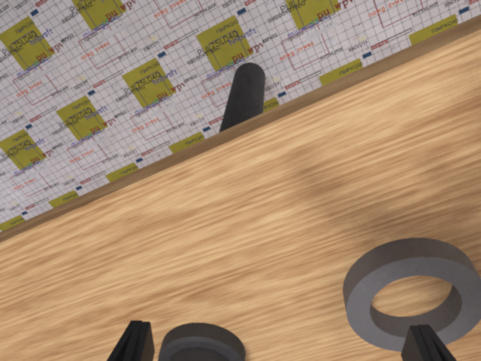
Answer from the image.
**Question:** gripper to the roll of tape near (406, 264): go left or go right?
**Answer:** right

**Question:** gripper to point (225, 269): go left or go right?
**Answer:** left

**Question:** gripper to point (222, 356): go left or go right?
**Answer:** left

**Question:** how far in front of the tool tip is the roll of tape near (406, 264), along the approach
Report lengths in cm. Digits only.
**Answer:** 17.8

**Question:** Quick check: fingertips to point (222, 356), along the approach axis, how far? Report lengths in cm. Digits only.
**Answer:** 19.0

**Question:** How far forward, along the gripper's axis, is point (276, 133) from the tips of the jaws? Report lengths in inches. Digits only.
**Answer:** 8.2

